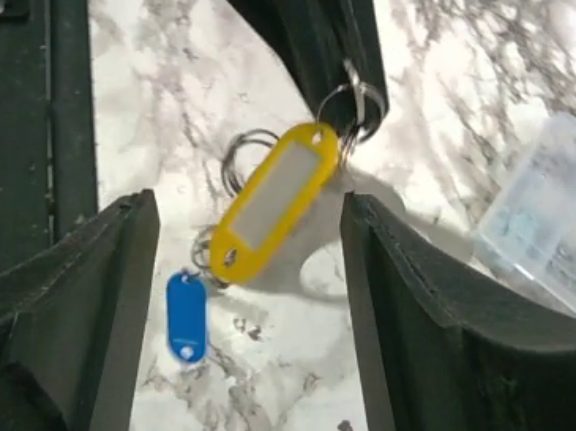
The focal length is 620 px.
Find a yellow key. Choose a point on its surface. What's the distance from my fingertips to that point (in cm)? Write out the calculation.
Where the fingertips would meet: pixel (248, 209), depth ≈ 14.9 cm
Yellow key: pixel (291, 177), depth ≈ 16.1 cm
Ahead = object depth - fingertip depth = 16.1 - 14.9 = 1.2 cm
Right of the fingertips ≈ 1.1 cm
Down from the fingertips ≈ -0.7 cm
Straight-line distance = √(ahead² + right² + down²) = √(1.2² + 1.1² + (-0.7)²) = 1.8 cm
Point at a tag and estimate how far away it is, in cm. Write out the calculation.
Position in the image: (185, 289)
Edges: (168, 318), (206, 316)
Span in pixels = √((206 - 168)² + (318 - 316)²) = 38 px
Physical span ≈ 1.9 cm
Distance = focal length · physical span / span in pixels = 620 · 1.9 / 38 = 31.0 cm
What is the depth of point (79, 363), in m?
0.092
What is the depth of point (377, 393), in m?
0.107
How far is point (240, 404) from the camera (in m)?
0.374
